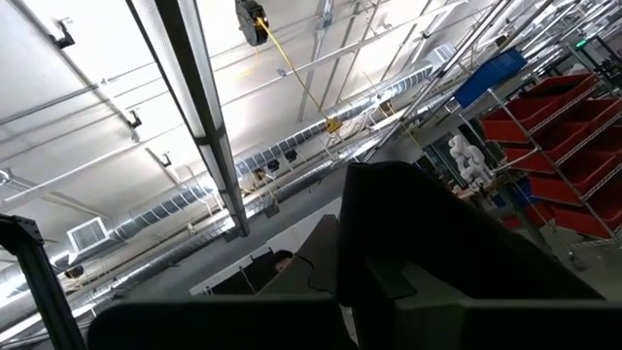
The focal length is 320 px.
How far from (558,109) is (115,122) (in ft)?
12.751

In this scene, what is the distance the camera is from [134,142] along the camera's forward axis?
10.100 ft

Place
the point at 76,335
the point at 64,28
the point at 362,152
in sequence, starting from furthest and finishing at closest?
the point at 362,152, the point at 64,28, the point at 76,335

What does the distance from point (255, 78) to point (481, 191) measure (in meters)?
2.702

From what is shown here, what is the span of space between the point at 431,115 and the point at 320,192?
2.324m

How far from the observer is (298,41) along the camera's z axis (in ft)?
10.448

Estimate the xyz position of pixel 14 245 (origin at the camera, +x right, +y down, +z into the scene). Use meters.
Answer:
(-0.597, 0.137, 0.621)

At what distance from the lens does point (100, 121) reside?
2661mm

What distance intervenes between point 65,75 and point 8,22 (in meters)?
0.440

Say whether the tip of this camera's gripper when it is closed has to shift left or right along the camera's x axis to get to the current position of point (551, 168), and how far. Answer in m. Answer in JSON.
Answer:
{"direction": "right", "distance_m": 1.971}

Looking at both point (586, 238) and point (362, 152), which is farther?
point (362, 152)

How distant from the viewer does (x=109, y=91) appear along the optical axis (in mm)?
2444

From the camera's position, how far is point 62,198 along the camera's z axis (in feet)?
10.378

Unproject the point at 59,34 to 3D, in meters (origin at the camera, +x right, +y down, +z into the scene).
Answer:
(-1.553, -0.876, 1.906)

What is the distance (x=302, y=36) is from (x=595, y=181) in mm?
2844

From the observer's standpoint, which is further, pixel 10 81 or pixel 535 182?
pixel 535 182

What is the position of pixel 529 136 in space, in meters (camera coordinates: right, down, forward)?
(1.852, -0.346, 2.655)

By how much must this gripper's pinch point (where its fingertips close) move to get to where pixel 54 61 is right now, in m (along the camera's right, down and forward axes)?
(-1.711, -0.780, 1.937)

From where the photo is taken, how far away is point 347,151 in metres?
5.281

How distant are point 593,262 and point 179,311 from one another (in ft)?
12.467

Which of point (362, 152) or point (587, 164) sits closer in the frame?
point (587, 164)

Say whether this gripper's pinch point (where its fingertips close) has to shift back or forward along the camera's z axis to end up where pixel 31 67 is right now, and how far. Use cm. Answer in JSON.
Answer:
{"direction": "forward", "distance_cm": 189.0}

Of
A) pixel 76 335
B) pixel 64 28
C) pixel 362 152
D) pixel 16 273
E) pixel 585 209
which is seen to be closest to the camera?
pixel 76 335

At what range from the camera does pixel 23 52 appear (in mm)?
1902

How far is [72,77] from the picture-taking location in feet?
7.212

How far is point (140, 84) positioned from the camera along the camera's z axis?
8.361ft

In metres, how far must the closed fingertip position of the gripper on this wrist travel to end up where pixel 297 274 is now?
0.046
